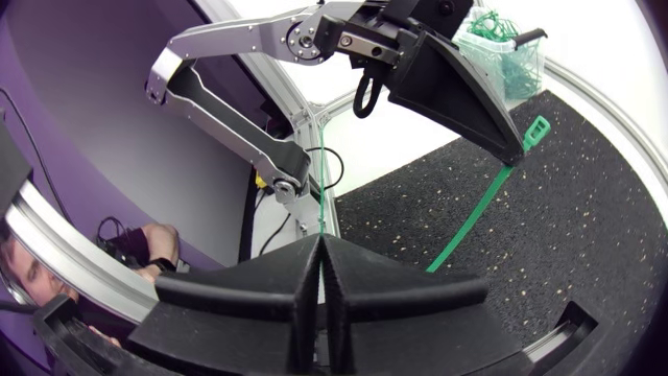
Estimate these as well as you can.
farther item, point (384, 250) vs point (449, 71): point (384, 250)
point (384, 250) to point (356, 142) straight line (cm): 32
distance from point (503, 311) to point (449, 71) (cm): 29
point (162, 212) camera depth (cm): 118
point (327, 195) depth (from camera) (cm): 48
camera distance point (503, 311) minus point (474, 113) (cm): 9
